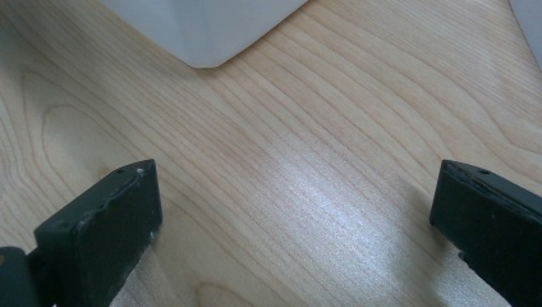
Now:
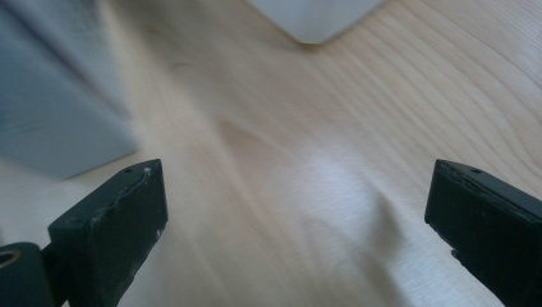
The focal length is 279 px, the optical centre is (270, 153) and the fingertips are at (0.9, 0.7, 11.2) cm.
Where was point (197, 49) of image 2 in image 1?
[78, 86]
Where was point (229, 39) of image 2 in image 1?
[116, 71]
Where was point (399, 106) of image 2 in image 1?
[312, 127]
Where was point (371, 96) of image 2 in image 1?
[279, 119]
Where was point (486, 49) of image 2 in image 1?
[405, 55]
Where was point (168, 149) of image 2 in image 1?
[29, 210]
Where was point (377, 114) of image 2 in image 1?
[287, 139]
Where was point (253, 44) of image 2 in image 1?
[142, 74]
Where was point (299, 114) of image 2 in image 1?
[194, 149]
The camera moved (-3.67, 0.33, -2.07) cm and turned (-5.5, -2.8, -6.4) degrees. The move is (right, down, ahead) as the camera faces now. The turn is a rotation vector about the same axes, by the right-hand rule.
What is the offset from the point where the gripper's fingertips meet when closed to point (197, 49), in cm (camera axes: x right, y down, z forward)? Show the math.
Same point in image 1: (78, 86)
Lens distortion: small
Without the rotation = (78, 86) rotated by (5.5, 2.8, 6.4) degrees = (102, 39)
Disparity in x = 102 − 197 = -95 px
Pixels from centre = 102 − 270 = -168 px
Depth = (focal length × move right − pixels from centre × move ahead) / disparity = (279 × (-3.67) − (-168) × (-2.07)) / (-95) = (-1023.93 − 347.76) / (-95) = -1371.69 / (-95) = 14.4 cm
Right of the camera = (x − centre x) × depth / focal length = (197 − 270) × 14.4 / 279 = -3.8 cm
Down from the camera = (y − centre y) × depth / focal length = (49 − 153) × 14.4 / 279 = -5.4 cm
Offset = (right, down, depth) − fingertips = (-3.8, -5.4, 14.4) − (0.9, 0.7, 11.2) = (-4.7, -6.1, 3.2) cm
Between the fingers? no
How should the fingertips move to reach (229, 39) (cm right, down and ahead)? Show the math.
Same point in image 1: (116, 71)
Lens distortion: small
Without the rotation = (116, 71) rotated by (5.5, 2.8, 6.4) degrees = (140, 27)
Disparity in x = 140 − 229 = -89 px
Pixels from centre = 140 − 270 = -130 px
Depth = (focal length × move right − pixels from centre × move ahead) / disparity = (279 × (-3.67) − (-130) × (-2.07)) / (-89) = (-1023.93 − 269.1) / (-89) = -1293.03 / (-89) = 14.5 cm
Right of the camera = (x − centre x) × depth / focal length = (229 − 270) × 14.5 / 279 = -2.1 cm
Down from the camera = (y − centre y) × depth / focal length = (39 − 153) × 14.5 / 279 = -5.9 cm
Offset = (right, down, depth) − fingertips = (-2.1, -5.9, 14.5) − (0.9, 0.7, 11.2) = (-3.0, -6.6, 3.3) cm
Between the fingers? no
